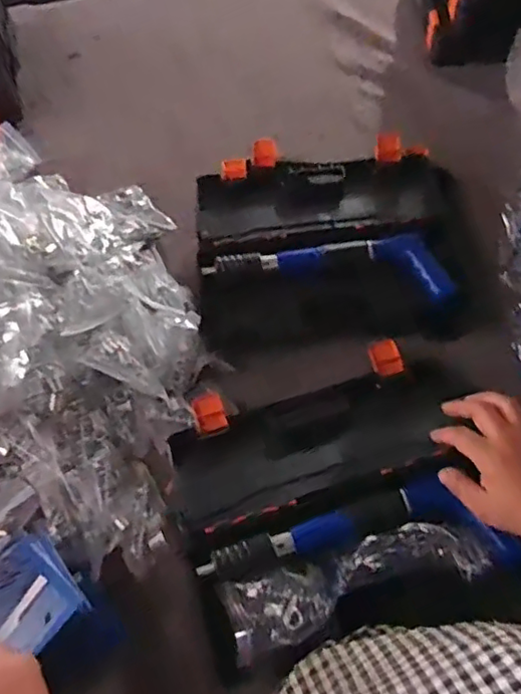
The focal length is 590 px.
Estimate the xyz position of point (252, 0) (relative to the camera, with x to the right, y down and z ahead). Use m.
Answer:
(-0.016, -0.698, 1.171)

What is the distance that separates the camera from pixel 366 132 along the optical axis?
0.955 meters

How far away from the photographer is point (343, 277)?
2.516ft

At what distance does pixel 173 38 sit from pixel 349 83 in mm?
377

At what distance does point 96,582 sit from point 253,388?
28.6 centimetres

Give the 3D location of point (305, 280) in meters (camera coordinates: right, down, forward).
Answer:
(0.059, -0.086, 0.765)

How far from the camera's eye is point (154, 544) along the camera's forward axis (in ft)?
2.228

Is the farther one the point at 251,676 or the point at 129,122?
the point at 129,122

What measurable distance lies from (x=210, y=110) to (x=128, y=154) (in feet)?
0.569

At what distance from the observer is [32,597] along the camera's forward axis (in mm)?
616

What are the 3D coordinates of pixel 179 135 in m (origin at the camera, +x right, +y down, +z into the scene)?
(-0.145, -0.378, 1.049)

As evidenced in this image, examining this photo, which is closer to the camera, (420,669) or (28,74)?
(420,669)

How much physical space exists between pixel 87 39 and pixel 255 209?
0.582m

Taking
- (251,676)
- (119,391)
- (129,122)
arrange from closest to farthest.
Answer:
(251,676) < (119,391) < (129,122)

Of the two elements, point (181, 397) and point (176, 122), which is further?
point (176, 122)

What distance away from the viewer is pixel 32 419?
70.5 centimetres

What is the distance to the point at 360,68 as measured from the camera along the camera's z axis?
1.016 meters

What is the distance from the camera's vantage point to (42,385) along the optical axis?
27.83 inches

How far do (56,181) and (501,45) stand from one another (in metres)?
0.774

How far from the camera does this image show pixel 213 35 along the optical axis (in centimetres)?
114.4

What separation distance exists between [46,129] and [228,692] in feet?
2.969

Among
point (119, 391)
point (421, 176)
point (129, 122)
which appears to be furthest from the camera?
point (129, 122)

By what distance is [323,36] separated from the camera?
1091 mm
